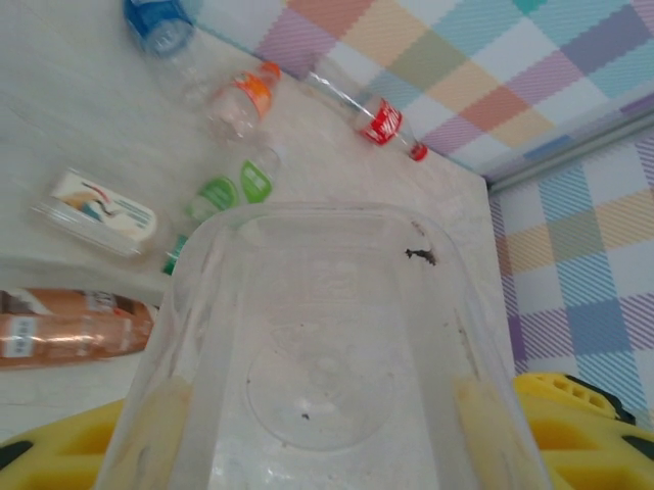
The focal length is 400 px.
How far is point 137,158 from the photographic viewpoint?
41.6cm

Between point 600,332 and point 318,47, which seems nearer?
point 318,47

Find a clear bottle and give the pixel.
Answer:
[327, 338]

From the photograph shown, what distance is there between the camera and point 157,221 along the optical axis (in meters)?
0.35

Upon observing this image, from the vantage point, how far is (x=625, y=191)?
0.71 meters

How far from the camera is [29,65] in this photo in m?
0.38

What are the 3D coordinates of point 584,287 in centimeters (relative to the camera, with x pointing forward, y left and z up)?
(72.5, -47.9, -7.5)

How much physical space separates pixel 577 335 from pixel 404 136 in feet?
1.56

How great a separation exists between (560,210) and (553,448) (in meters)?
0.85

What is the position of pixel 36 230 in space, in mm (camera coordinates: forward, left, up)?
(343, 246, 14)

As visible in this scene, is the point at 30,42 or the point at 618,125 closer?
the point at 30,42

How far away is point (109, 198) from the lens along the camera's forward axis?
1.084ft

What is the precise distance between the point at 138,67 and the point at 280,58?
214 millimetres

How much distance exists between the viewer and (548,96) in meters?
0.66

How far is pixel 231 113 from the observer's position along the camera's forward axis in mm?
450

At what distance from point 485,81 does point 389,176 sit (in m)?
0.21

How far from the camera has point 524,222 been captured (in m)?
0.85
